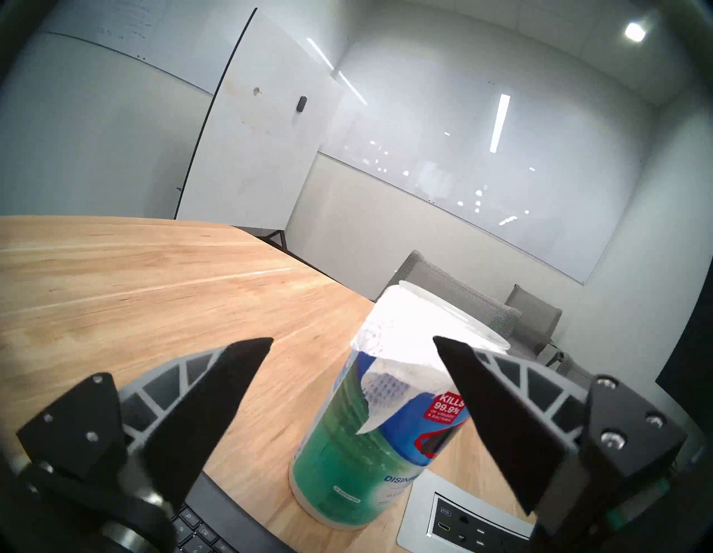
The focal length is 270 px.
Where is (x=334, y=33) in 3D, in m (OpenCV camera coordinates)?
(-0.166, -2.206, 2.240)

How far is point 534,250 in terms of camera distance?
6.961 ft

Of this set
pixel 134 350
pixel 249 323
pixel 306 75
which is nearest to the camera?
pixel 134 350

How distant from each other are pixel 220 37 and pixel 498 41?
2312 mm

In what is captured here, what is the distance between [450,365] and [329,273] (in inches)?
106.26

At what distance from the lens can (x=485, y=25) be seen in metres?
2.042

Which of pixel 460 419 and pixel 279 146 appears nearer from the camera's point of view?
pixel 460 419

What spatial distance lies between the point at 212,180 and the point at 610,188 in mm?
3094

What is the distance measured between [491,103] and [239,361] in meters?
2.786

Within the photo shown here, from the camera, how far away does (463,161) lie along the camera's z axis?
88.51 inches

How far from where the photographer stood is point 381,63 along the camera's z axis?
239.4 centimetres

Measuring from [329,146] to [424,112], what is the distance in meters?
0.956

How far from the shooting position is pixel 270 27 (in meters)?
1.463

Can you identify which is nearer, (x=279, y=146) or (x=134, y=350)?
(x=134, y=350)

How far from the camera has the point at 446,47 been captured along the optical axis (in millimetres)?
2188

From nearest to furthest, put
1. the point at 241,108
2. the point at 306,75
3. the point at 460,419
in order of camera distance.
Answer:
1. the point at 460,419
2. the point at 241,108
3. the point at 306,75

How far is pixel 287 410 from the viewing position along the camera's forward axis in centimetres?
32.0

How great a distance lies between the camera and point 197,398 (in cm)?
6.9

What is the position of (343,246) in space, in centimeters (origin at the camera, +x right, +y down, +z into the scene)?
(-9.2, -24.0, 270.4)

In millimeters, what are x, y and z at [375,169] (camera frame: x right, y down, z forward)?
(215, -945, 2519)

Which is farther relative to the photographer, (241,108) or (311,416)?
(241,108)

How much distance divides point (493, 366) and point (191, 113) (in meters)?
2.181

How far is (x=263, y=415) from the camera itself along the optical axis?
295 mm
